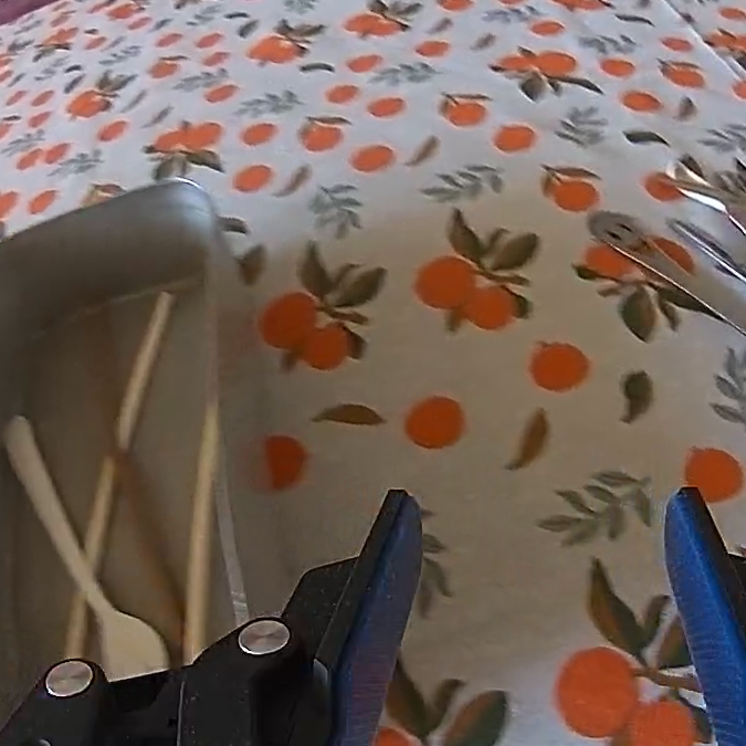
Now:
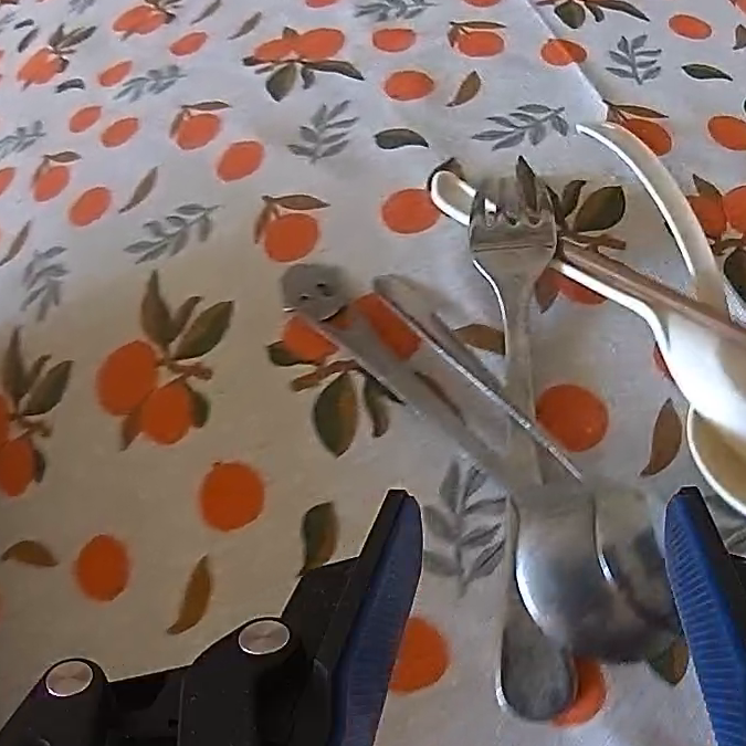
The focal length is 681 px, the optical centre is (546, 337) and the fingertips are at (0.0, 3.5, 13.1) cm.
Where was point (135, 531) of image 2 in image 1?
[468, 393]
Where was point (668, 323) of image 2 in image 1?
out of view
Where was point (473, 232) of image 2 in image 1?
[727, 201]
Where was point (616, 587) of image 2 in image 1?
out of view
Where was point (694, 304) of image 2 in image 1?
out of view
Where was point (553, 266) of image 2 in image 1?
out of view
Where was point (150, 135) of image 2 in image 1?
[420, 112]
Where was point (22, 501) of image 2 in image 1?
[337, 373]
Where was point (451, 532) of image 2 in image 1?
[735, 392]
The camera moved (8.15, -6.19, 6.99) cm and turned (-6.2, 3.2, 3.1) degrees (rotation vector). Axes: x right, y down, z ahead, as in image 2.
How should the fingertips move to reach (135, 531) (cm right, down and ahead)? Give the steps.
Match in image 1: (468, 393)
Lens distortion: too large to triangulate
Depth by eye ≈ 16.9 cm
Right of the camera ≈ -12.2 cm
Down from the camera ≈ 5.7 cm
Offset = (right, down, depth) - fingertips = (-12.2, 5.7, 16.9) - (0.0, 3.5, 13.1) = (-12.2, 2.2, 3.8) cm
Between the fingers? no
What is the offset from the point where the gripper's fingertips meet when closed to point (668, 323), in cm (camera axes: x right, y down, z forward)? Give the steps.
Match in image 1: out of view, so can't triangulate
Depth by eye ≈ 18.6 cm
Right of the camera = (x - centre x) · depth / focal length = (668 - 546) · 18.6 / 681 = 3.3 cm
Down from the camera = (y - centre y) · depth / focal length = (323 - 337) · 18.6 / 681 = -0.4 cm
Offset = (right, down, depth) - fingertips = (3.3, -0.4, 18.6) - (0.0, 3.5, 13.1) = (3.3, -3.9, 5.5) cm
Between the fingers? no
